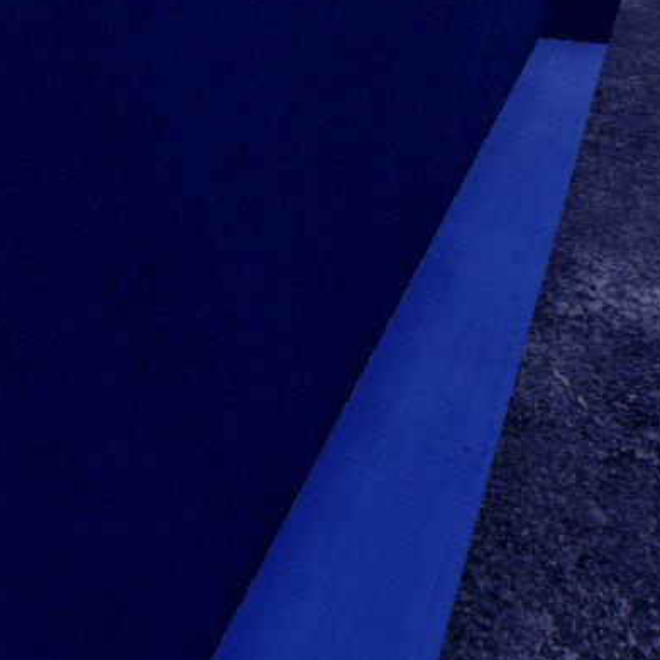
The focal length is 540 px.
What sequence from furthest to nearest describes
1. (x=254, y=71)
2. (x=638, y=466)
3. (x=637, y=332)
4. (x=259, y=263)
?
(x=637, y=332), (x=638, y=466), (x=259, y=263), (x=254, y=71)

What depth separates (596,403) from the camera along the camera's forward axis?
1834mm

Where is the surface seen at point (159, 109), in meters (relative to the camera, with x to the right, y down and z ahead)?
(-0.20, -0.27, 0.66)

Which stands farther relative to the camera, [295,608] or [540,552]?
[540,552]

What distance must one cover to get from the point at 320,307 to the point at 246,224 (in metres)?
0.46

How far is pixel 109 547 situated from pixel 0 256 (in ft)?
1.58

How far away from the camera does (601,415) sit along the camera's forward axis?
5.91ft

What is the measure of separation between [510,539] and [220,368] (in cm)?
105

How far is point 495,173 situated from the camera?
9.28ft

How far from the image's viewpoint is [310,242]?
1181mm

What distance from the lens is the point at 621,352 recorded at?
1.99 meters

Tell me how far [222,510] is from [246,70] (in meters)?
0.84

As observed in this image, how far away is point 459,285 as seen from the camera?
2226 millimetres

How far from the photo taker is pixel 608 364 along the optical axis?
195 centimetres

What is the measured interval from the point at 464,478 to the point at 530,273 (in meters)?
1.04

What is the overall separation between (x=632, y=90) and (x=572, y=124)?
81cm

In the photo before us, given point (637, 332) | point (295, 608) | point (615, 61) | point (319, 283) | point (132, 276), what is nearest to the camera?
point (132, 276)

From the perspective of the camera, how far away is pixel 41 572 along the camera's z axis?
2.26 feet

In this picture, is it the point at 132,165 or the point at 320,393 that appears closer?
the point at 132,165

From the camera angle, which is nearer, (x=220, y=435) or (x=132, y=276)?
(x=132, y=276)

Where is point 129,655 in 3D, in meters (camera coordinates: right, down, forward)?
(-0.35, 0.56, 0.95)

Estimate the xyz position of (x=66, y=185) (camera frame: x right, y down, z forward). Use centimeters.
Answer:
(-27, -15, 57)

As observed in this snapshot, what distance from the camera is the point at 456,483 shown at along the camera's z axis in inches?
63.3
